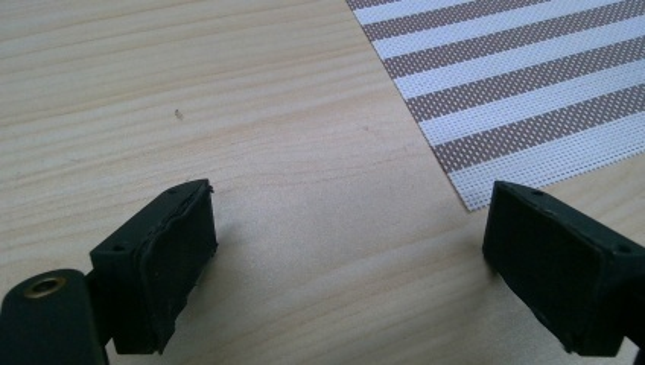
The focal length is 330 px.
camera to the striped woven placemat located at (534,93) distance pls ~13.0 cm.
